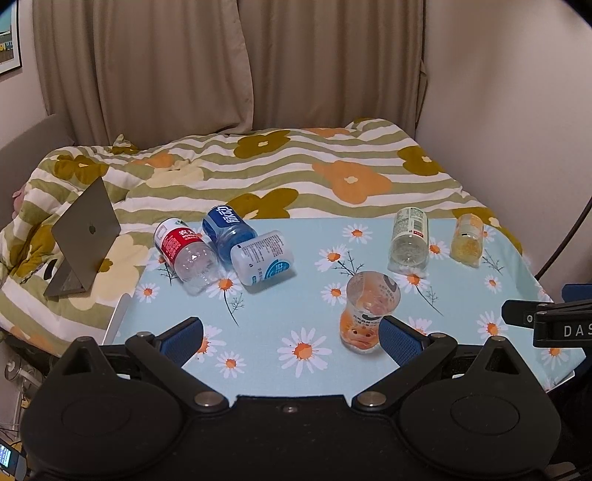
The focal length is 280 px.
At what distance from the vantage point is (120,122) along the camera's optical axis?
4.181 ft

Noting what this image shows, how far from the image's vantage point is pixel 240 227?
39.4 cm

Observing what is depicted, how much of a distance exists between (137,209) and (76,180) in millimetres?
331

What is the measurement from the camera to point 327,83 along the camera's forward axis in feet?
4.171

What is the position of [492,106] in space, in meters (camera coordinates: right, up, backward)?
(0.799, 0.592, -0.746)

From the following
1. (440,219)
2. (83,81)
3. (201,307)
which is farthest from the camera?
(83,81)

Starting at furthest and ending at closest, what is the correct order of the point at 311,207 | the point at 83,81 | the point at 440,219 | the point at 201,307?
the point at 83,81
the point at 311,207
the point at 440,219
the point at 201,307

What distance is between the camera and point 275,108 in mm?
1365

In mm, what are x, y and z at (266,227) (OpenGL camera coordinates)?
(-41, 52, -487)

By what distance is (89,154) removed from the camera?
1016 mm

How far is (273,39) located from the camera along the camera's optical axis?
1072 millimetres

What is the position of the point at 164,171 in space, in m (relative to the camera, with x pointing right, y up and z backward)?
(-0.500, 0.340, -0.984)

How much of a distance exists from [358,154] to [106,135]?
143.7 centimetres

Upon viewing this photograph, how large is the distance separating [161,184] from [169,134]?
635mm

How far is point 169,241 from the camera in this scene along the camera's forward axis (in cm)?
38.1

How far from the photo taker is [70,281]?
609 millimetres

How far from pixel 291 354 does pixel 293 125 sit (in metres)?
1.414

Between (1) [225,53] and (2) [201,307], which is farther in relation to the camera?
(1) [225,53]

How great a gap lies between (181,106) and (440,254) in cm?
140.2

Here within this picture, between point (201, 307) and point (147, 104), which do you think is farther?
point (147, 104)

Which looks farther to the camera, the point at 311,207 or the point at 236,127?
the point at 236,127

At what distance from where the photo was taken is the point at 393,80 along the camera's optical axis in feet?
4.030

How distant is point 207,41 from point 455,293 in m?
1.425
